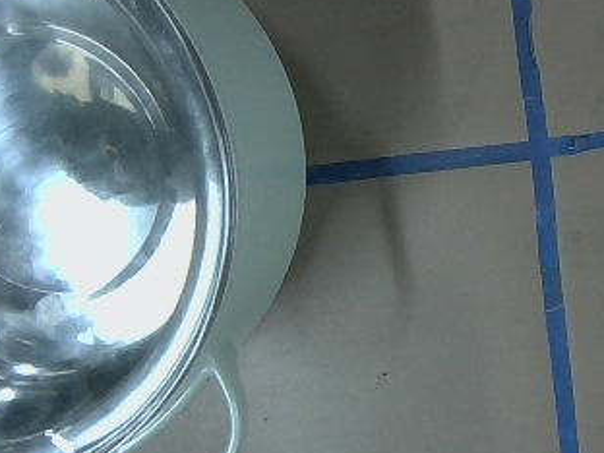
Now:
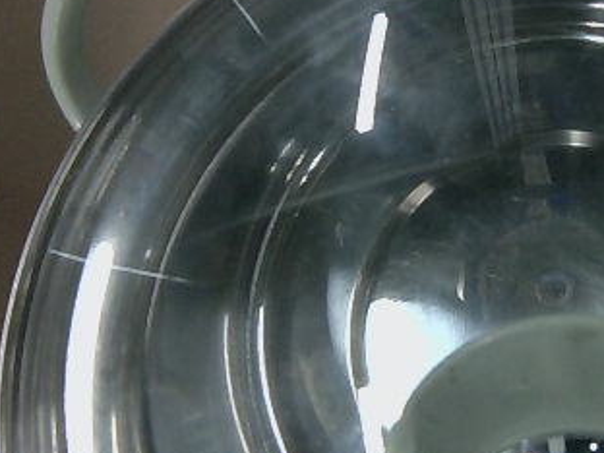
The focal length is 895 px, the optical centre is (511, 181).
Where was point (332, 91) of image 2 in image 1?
out of view
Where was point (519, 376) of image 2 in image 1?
out of view
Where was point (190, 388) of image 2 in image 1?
out of view
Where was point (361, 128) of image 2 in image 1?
out of view
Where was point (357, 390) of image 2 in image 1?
out of view
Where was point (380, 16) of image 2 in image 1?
out of view
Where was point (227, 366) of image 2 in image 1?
out of view
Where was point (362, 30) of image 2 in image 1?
out of view
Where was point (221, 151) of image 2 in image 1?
out of view
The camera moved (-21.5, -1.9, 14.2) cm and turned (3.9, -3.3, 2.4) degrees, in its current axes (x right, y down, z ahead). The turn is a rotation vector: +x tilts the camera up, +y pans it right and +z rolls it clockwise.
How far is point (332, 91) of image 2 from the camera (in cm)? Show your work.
Match in image 1: out of view, so can't triangulate
Depth: about 22.7 cm
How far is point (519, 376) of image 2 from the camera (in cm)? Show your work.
Match in image 1: out of view, so can't triangulate
Depth: about 15.6 cm
